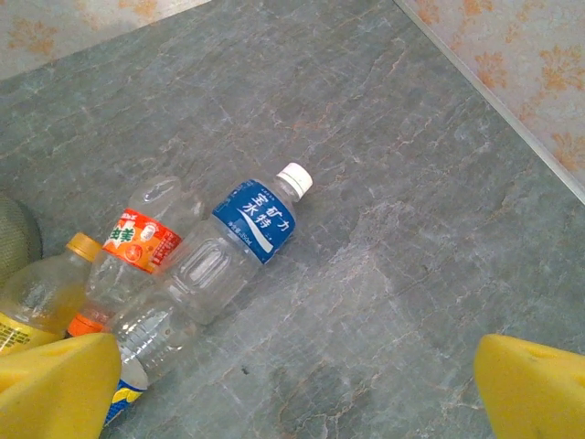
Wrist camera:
The spot at 175,277 appears at a camera distance of 28.4 cm.
Relative to the camera, the blue-labelled bottle at 247,238 sits at a depth of 29.4 cm.
How much farther the spot at 376,184 is than the spot at 222,359 from the camera: 5.9 cm.
The distance from the camera to the spot at 281,52 is 45.6 cm.
The camera's distance to the spot at 245,57 comes out to 45.6 cm.
Straight-line distance, the blue-labelled bottle at 247,238 to the spot at 222,359: 11.1 cm.
